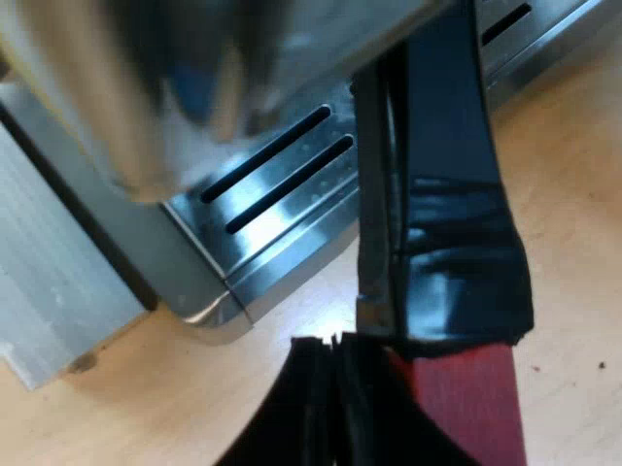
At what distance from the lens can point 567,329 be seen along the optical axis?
0.319 m

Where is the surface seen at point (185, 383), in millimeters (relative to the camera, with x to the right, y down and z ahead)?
(-62, 64, 276)

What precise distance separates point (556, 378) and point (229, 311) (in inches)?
7.33

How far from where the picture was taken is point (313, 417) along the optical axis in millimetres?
85

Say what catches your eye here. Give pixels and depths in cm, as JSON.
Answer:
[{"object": "pale wooden tabletop", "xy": [573, 193], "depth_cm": 33.0}]

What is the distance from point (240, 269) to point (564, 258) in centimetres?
18.9

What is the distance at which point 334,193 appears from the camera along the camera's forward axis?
0.243 m

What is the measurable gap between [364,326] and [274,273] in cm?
13.0

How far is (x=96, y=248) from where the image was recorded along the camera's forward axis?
225 mm

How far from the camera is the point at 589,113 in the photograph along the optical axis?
0.339 m

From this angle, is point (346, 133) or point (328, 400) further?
point (346, 133)

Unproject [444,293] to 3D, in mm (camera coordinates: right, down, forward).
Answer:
(21, 8, 99)

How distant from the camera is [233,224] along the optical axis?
233 millimetres

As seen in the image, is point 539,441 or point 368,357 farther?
point 539,441

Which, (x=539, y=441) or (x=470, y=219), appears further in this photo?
(x=539, y=441)

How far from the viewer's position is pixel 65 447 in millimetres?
263

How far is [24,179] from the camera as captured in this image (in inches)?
8.75

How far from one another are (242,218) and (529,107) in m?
0.189
